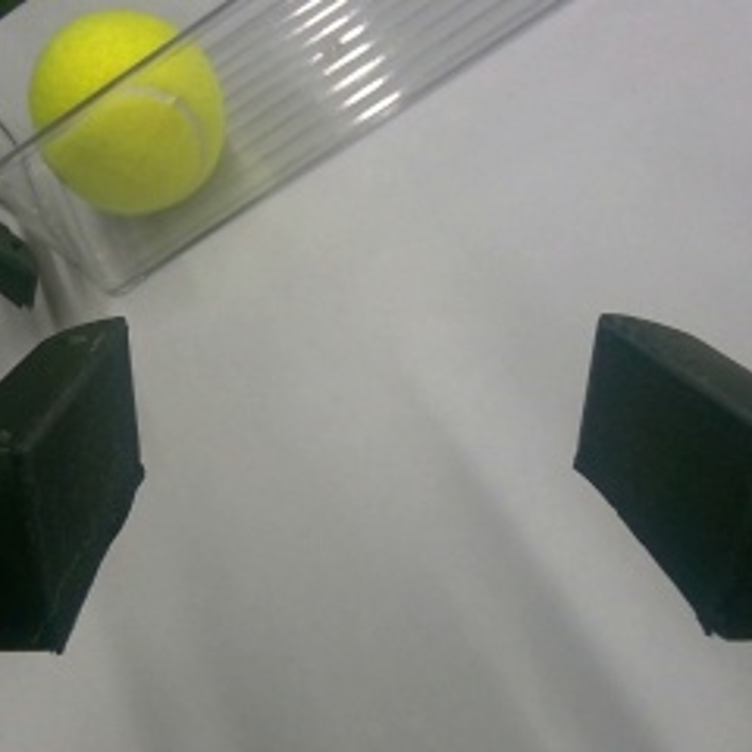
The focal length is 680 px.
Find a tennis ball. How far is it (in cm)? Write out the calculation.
Pixel: (130, 151)
Endpoints: (61, 177), (194, 44)
Apparent span = √((194 − 61)² + (177 − 44)²) = 188 px
Actual span ≈ 6.1 cm
Distance from the camera = focal length × actual span ÷ apparent span = 680 × 6.1 ÷ 188 = 22.1 cm
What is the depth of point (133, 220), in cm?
26.7
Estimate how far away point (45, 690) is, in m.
0.206
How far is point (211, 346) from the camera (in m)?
0.238
